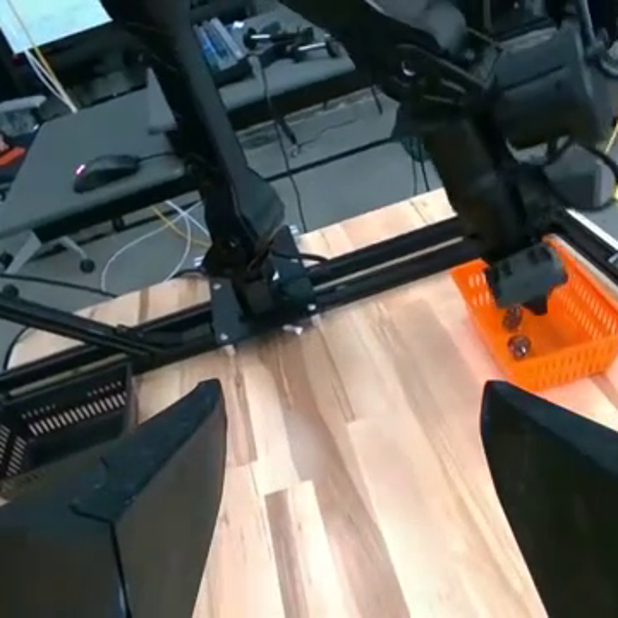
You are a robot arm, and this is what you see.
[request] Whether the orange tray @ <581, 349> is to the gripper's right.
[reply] Yes
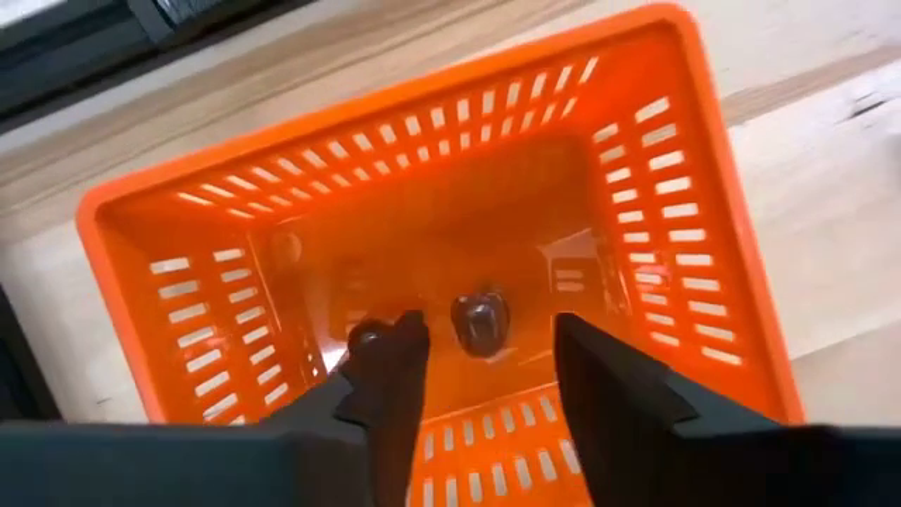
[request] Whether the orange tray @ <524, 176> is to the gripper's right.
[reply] Yes
